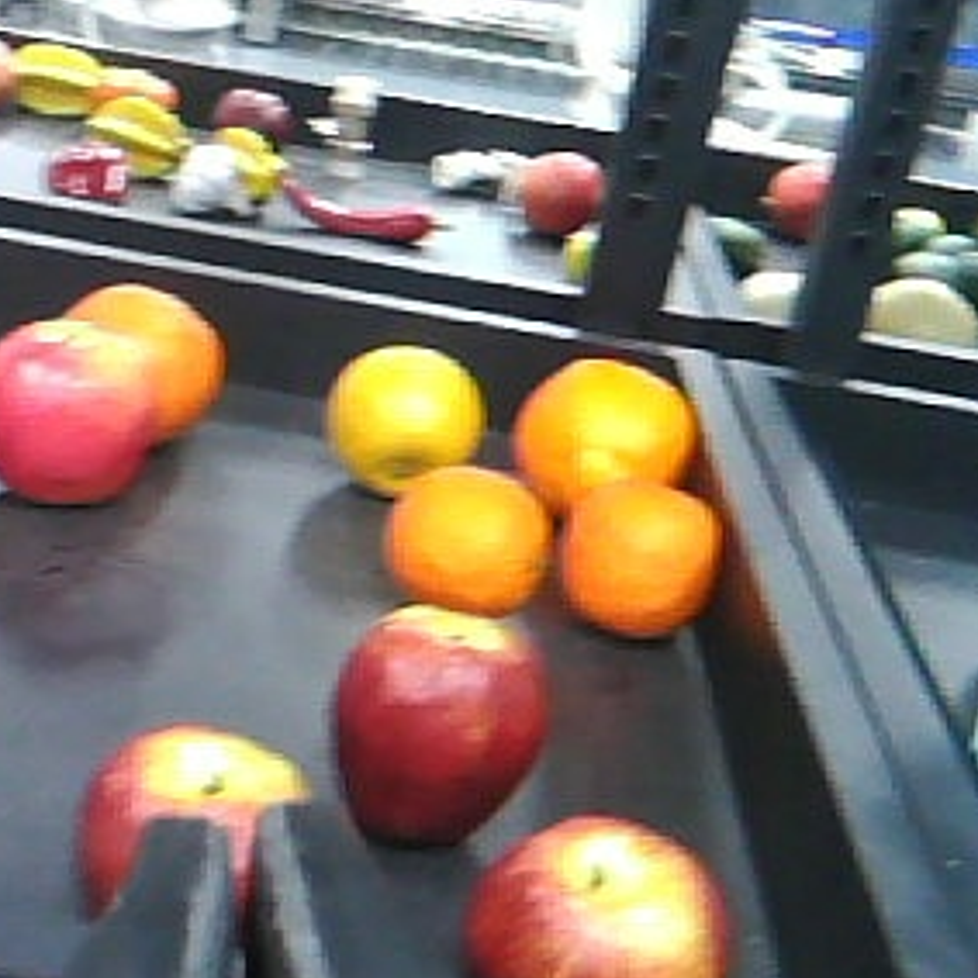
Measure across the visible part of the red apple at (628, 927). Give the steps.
Real size ≈ 7.2 cm
Edges: (475, 891), (727, 951)
Size in pixels = √((727 − 475)² + (951 − 891)²) = 259 px
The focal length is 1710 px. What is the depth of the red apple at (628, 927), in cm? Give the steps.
Distance = focal length × real size / size in pixels = 1710 × 7.2 / 259 = 47.5 cm
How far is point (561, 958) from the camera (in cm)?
47.6
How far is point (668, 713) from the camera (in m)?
0.76
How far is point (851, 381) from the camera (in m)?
1.06
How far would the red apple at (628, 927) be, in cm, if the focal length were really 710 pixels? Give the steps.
Distance = focal length × real size / size in pixels = 710 × 7.2 / 259 = 19.7 cm
